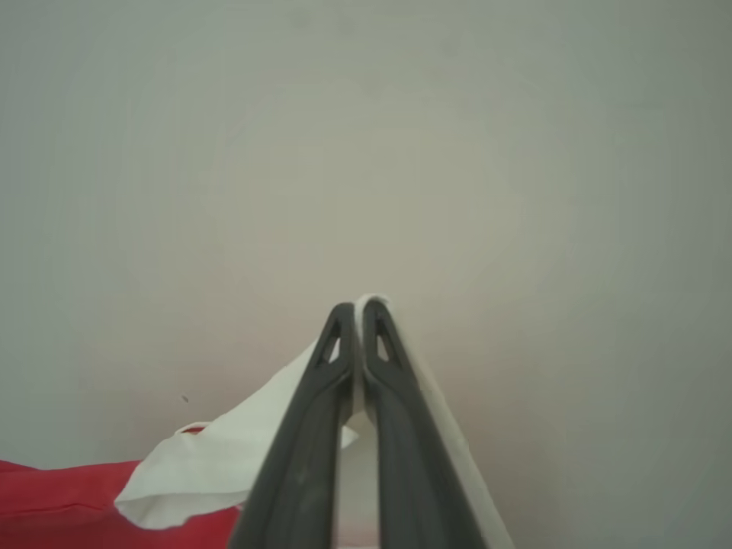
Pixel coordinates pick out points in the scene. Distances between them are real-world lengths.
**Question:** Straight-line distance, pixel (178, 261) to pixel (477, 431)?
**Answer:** 0.272 metres

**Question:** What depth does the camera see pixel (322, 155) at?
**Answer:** 0.290 metres

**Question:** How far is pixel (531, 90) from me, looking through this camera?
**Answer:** 0.257 metres

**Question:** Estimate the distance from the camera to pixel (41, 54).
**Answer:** 0.305 metres

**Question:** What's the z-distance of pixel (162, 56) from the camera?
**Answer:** 0.291 metres

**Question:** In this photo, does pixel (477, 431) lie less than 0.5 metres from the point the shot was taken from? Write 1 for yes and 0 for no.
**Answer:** 1

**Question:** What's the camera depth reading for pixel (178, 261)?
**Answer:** 0.271 metres

